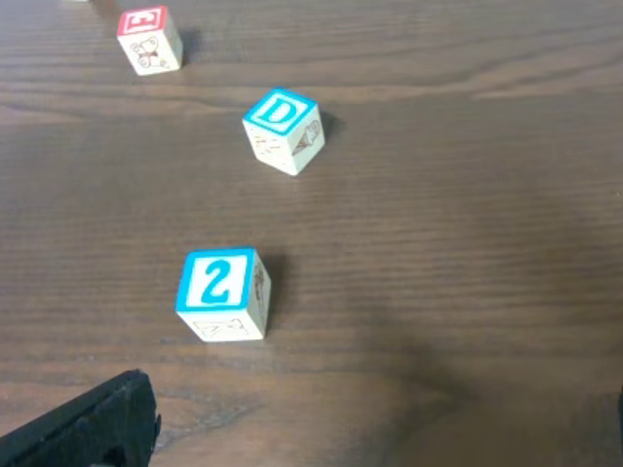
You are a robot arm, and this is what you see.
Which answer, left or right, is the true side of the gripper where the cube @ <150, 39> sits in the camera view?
Left
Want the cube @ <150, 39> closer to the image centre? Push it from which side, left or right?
Left
